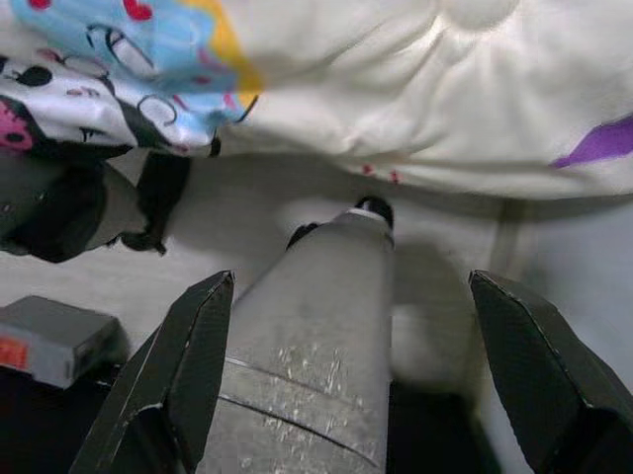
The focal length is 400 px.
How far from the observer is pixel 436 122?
0.24m

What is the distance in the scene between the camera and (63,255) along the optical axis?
286 mm

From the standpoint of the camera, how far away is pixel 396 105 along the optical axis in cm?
22.5

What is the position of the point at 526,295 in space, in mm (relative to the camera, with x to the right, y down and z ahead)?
(49, 15, 93)

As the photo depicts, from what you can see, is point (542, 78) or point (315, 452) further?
point (542, 78)

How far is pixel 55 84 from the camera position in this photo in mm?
220

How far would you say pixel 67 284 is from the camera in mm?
667

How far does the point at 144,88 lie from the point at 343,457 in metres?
0.20

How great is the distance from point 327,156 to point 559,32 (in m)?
0.14

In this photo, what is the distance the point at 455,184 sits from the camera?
0.29 meters

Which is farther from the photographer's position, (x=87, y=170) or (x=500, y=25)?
(x=87, y=170)

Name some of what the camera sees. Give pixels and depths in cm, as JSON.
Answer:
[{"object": "silver robot limb", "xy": [307, 365], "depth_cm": 13.9}]

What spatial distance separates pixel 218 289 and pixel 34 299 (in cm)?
72.6

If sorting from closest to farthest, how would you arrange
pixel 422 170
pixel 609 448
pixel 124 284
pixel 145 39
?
pixel 609 448 < pixel 145 39 < pixel 422 170 < pixel 124 284

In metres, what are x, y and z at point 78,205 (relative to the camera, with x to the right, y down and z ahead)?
(-0.174, -0.019, 0.292)

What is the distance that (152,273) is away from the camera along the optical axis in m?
0.67

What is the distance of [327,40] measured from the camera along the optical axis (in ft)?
0.63

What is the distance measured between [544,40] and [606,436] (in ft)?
0.67
